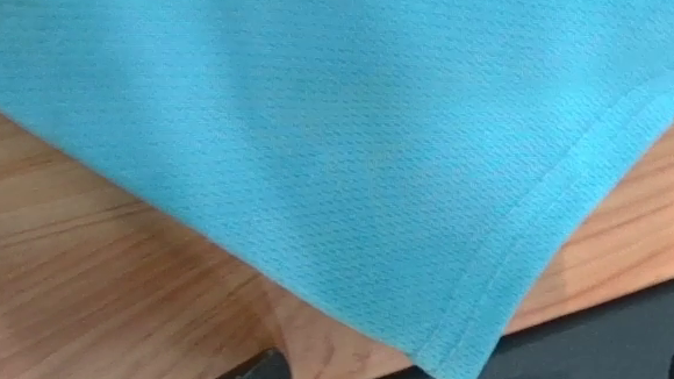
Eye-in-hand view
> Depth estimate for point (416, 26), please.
130 mm
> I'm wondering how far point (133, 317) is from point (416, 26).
72 mm
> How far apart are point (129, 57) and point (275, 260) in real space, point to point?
41 mm
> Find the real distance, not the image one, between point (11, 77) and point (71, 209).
23 mm
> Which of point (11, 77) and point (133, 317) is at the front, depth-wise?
point (11, 77)
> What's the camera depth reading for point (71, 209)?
132 mm
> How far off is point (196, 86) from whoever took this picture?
127 mm
